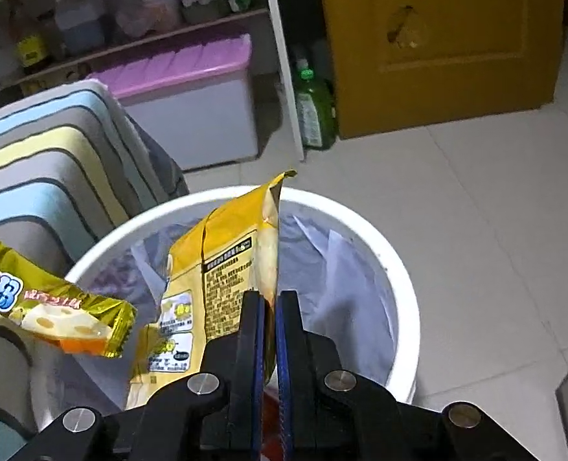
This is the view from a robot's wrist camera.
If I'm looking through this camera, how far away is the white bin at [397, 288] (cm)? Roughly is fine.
22
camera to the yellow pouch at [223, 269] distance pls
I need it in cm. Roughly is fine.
16
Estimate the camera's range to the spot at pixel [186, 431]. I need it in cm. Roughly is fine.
7
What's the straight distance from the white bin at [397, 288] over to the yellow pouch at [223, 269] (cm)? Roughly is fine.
11
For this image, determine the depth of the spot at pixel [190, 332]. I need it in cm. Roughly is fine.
16
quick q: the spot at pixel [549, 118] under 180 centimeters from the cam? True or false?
true
